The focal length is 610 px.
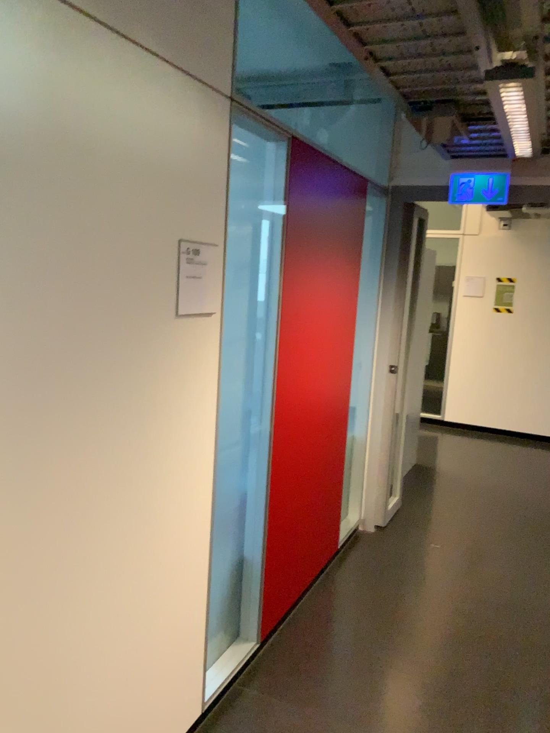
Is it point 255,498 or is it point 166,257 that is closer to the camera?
point 166,257

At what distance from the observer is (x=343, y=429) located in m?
3.33

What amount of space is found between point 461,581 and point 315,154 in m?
2.38

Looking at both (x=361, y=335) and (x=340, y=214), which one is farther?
(x=361, y=335)

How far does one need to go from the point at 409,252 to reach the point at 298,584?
2276mm

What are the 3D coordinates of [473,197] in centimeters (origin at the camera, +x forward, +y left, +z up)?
(355, -115, 93)

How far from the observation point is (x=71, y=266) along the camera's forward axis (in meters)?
1.32

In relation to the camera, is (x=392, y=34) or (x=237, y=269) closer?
(x=392, y=34)

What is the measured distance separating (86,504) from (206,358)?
25.0 inches

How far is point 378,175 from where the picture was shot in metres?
3.69

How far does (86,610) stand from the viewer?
151 cm

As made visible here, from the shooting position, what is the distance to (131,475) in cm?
162

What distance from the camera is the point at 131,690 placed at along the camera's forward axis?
5.61 feet

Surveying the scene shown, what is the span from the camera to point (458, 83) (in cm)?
214

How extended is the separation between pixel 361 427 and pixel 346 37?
2411 mm

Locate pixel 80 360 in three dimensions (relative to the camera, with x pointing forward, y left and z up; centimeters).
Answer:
(138, 44, -1)

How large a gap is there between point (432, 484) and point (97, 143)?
4136mm

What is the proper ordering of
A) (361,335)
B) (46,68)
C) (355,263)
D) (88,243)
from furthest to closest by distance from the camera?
(361,335) → (355,263) → (88,243) → (46,68)

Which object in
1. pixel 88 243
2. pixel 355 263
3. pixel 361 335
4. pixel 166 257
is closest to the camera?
pixel 88 243

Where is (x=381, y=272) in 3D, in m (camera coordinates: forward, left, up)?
(3.82, -0.67, 0.54)

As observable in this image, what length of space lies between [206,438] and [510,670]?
69.4 inches

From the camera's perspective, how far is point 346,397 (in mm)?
3344

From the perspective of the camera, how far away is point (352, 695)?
2.39 m
